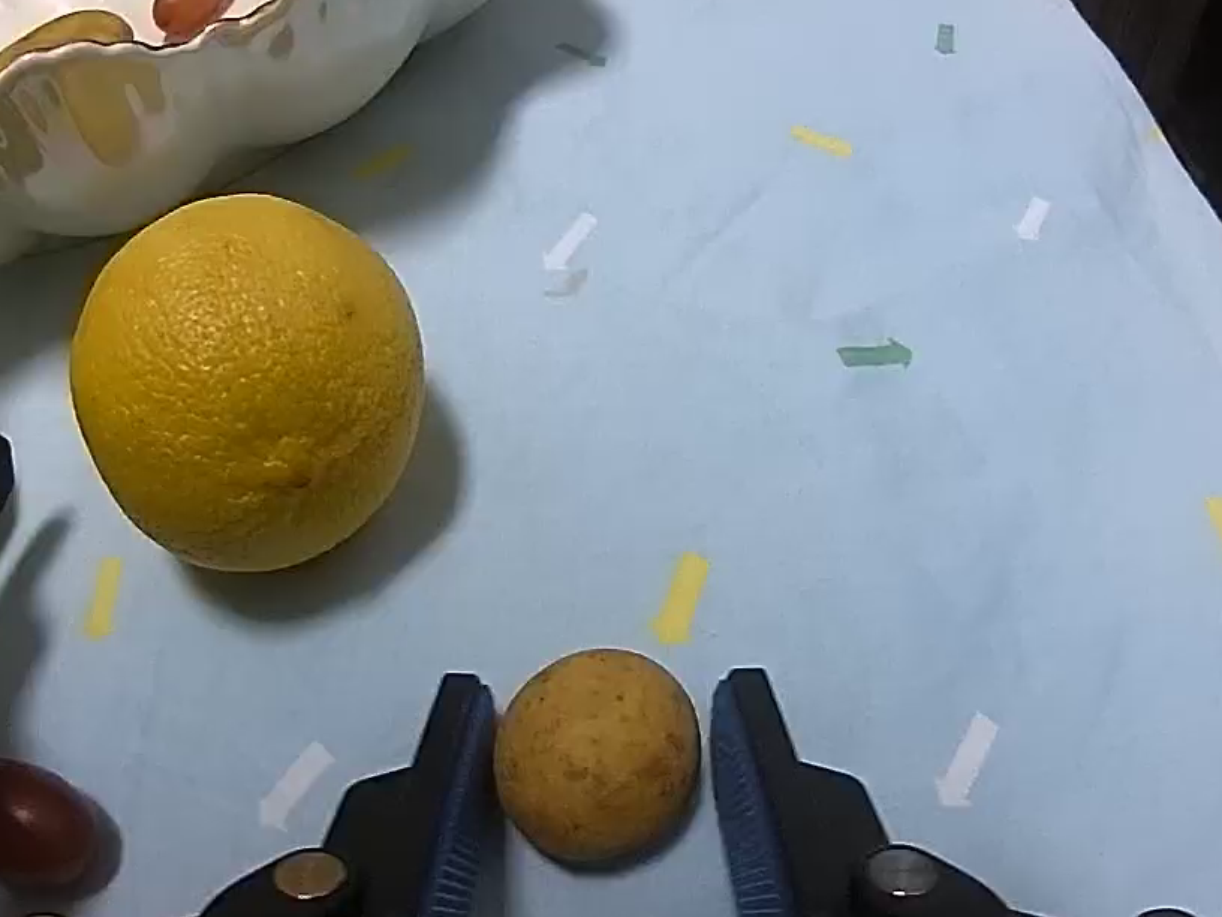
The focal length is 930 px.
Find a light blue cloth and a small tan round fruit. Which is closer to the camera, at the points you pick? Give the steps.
Light blue cloth: pixel (948, 537), depth ~ 13.9 cm
Small tan round fruit: pixel (599, 746), depth ~ 10.5 cm
Compare the depths: 10.5 < 13.9
Closer to the camera: small tan round fruit
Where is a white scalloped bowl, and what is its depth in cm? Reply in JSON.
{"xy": [83, 138], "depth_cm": 13.5}
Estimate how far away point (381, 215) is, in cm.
18.9
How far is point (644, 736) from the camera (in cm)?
10.7
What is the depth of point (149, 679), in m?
0.132
